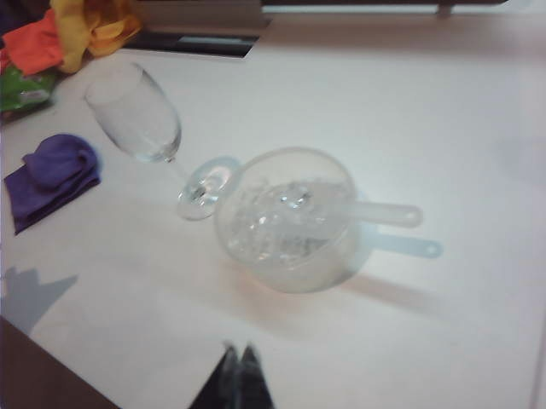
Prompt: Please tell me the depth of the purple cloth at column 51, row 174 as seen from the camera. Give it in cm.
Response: roughly 62.9 centimeters

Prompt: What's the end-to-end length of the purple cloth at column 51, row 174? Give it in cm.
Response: roughly 16.1 centimeters

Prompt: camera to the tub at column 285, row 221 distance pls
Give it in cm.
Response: roughly 40.7 centimeters

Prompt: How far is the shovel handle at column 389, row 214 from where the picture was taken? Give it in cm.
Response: roughly 41.4 centimeters

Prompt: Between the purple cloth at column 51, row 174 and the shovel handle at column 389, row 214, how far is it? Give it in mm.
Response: roughly 532 millimeters

